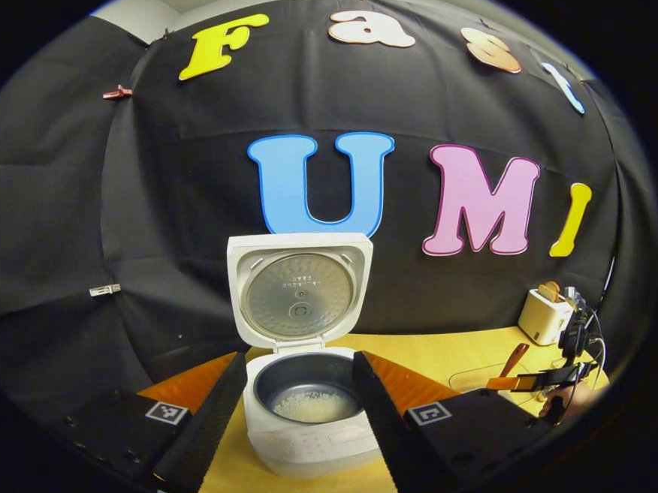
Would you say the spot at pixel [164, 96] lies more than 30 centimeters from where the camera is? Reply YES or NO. YES
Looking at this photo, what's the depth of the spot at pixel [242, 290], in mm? Estimated at 359 millimeters.
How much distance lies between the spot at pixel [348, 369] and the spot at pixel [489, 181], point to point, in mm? Roughly 583 millimeters in a straight line.
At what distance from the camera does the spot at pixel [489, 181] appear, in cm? The depth is 48.4 centimeters.
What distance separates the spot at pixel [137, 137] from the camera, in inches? Somewhere near 19.4 inches.
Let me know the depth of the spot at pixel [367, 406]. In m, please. I'd say 0.106 meters.
